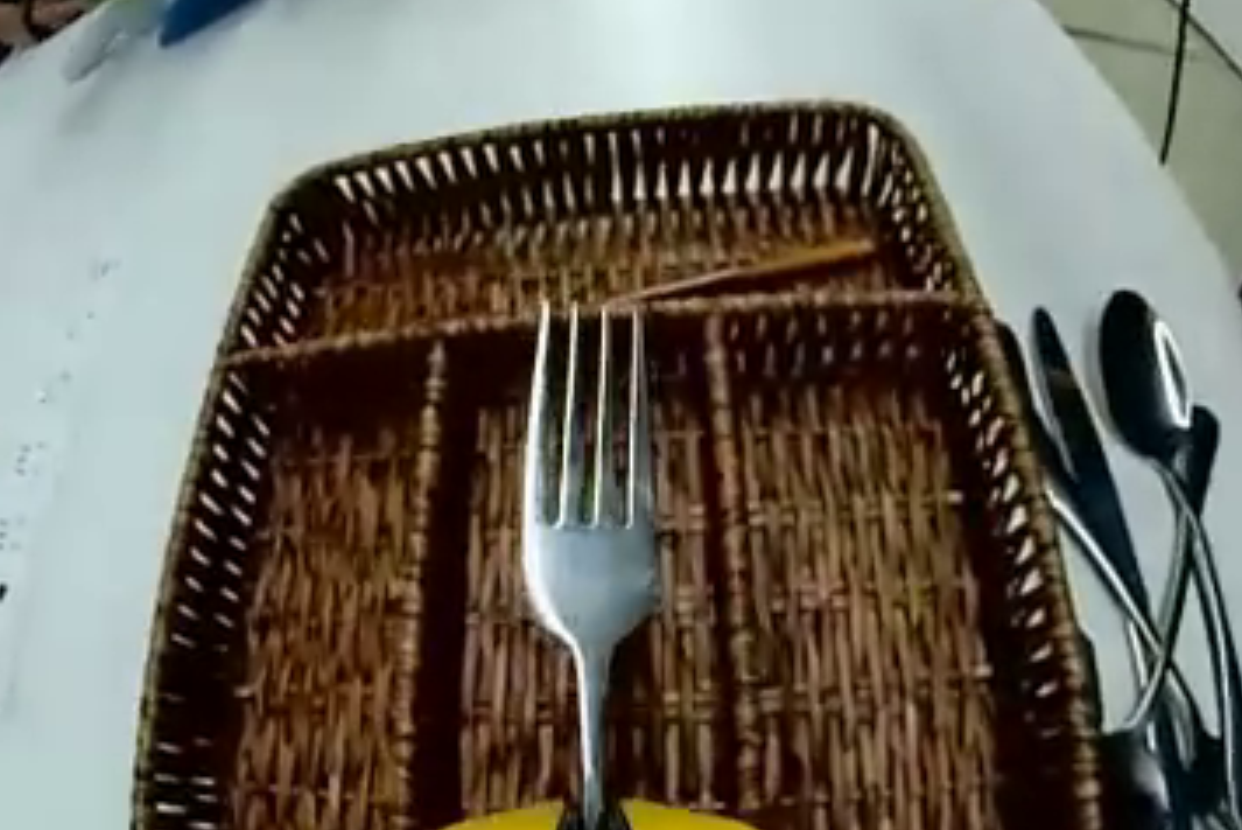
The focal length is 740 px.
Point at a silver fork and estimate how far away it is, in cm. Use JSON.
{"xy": [589, 523], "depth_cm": 13.6}
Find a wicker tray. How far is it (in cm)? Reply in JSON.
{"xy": [855, 681], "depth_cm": 19.9}
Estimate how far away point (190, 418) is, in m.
0.294
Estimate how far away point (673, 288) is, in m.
0.266
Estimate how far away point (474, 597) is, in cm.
23.0
